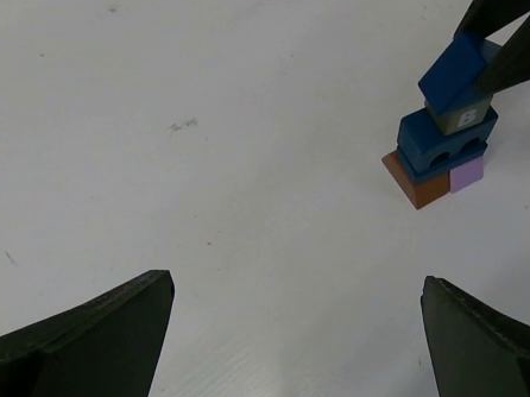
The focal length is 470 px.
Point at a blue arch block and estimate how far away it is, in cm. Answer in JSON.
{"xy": [427, 151], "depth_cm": 30.6}
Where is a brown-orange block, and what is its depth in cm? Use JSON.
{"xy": [429, 190], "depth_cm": 35.2}
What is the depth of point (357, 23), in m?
0.436
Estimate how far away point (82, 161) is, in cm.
39.8
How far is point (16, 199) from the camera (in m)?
0.388
